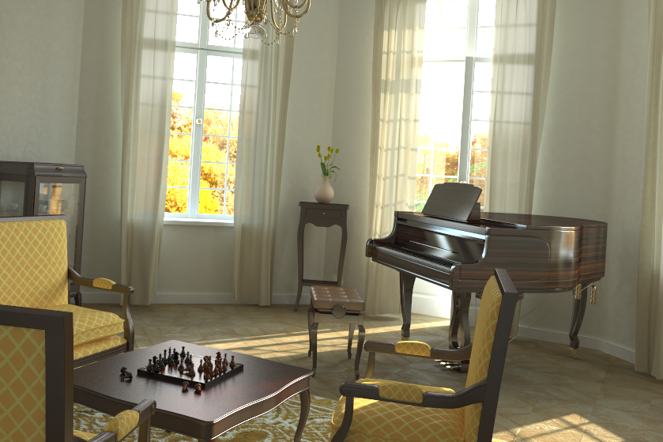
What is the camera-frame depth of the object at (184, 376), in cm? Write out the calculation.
Edges: (137, 373), (242, 371)
Real span across the view ≈ 49.5 cm
Span in the image = sqrt((242 - 137)^2 + (373 - 371)^2) = 105 px
Focal length ≈ 700 px
Distance = focal length * real span / span in the image = 700 * 49.5 / 105 = 330.0 cm
